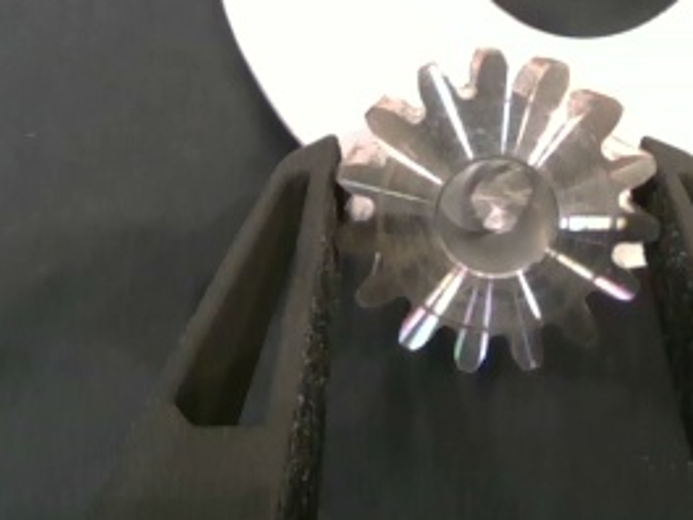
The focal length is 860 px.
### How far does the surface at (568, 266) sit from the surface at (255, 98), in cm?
8.1 centimeters.

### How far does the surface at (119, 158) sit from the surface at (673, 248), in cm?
11.4 centimeters.

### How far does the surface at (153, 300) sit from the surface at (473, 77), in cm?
9.4 centimeters.

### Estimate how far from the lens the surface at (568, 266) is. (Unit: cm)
11.1 centimeters.

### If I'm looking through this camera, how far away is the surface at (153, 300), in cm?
18.0 centimeters.

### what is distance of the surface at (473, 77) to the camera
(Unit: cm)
11.2 centimeters.

